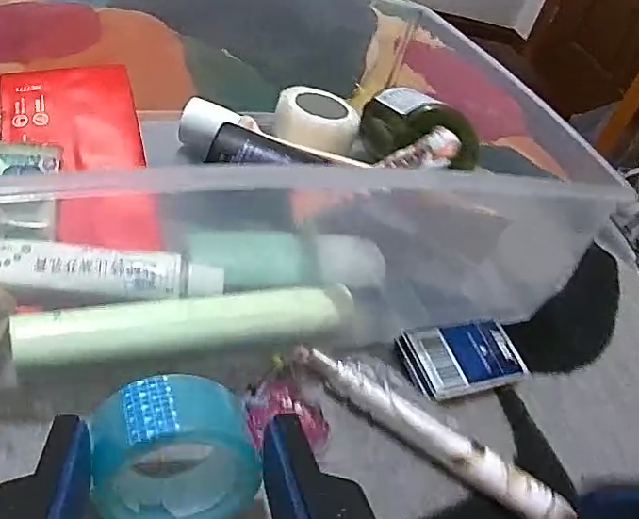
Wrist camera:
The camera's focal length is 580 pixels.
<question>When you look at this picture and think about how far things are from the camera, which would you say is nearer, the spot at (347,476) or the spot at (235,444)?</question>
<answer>The spot at (235,444).</answer>
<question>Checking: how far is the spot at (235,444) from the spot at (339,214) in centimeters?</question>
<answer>5.9 cm.</answer>
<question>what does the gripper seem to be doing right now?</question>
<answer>it seems to be picking up or placing a roll of tape next to a clear plastic bin.</answer>
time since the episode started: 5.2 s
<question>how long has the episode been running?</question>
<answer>5.2 seconds</answer>
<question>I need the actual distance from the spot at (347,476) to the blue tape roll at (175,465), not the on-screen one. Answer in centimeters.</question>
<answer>5.8 cm.</answer>
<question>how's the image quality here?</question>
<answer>it's a bit soft and blurry, so small print is hard to read.</answer>
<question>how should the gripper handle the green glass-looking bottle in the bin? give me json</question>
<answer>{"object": "green bottle", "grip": "gentle but firm", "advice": "move slowly and avoid knocking it against other items, since it may be breakable"}</answer>
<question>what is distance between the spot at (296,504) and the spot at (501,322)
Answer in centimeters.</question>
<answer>15.9 cm.</answer>
